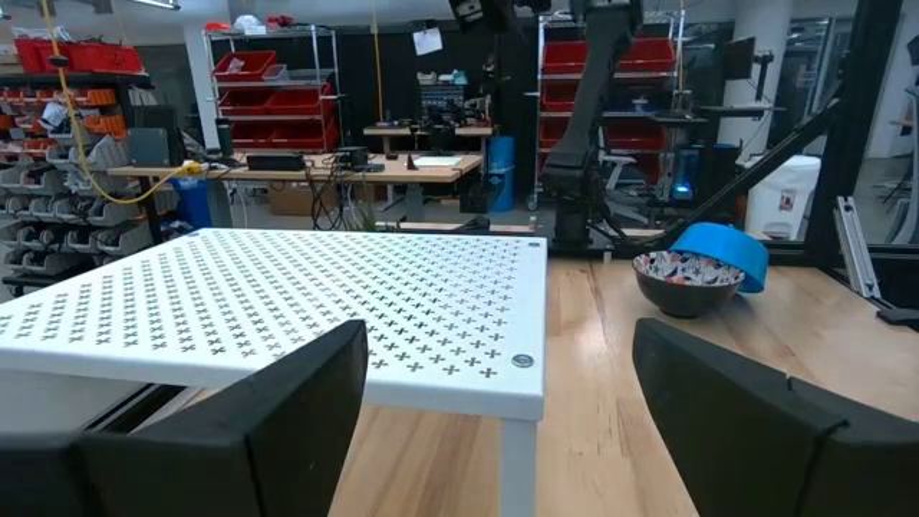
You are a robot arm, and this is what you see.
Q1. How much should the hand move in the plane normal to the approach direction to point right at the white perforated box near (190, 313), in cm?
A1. The in-plane displacement from the gripper axis to the white perforated box near (190, 313) amounts to 16.3 centimetres to the left and 5.9 centimetres down.

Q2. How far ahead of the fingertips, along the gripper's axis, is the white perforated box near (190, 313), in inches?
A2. I'd say 5.3 inches.

